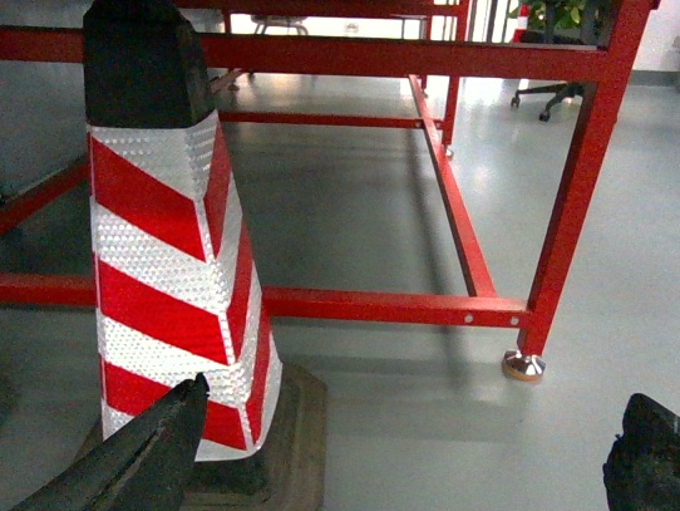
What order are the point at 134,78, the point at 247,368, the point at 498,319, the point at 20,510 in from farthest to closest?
the point at 498,319 > the point at 247,368 > the point at 134,78 > the point at 20,510

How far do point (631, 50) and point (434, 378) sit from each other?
64.7 cm

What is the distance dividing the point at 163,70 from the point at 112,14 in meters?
0.058

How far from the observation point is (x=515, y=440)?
0.847 m

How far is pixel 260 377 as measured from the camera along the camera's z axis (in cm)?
63.1

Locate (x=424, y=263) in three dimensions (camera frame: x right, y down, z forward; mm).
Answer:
(235, 22, 1400)

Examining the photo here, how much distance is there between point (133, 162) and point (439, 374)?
740 millimetres

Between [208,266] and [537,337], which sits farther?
[537,337]

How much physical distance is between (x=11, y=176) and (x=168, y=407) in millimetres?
1758

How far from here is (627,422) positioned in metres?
0.090

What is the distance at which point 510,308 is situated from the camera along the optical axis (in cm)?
93.4

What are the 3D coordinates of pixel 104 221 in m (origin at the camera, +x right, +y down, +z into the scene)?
(-0.231, -0.033, 0.502)

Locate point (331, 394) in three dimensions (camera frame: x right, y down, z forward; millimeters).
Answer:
(-15, 265, 945)

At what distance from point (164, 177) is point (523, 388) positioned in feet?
2.597

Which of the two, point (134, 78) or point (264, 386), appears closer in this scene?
point (134, 78)

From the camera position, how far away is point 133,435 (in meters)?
0.081

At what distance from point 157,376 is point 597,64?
66.8 centimetres

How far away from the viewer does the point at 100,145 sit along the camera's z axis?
47.3 centimetres

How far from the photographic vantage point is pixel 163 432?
82 millimetres

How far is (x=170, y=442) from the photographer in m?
0.084

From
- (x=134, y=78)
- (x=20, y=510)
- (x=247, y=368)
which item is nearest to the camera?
(x=20, y=510)

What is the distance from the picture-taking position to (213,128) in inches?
19.41

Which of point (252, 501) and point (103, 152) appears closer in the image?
point (103, 152)
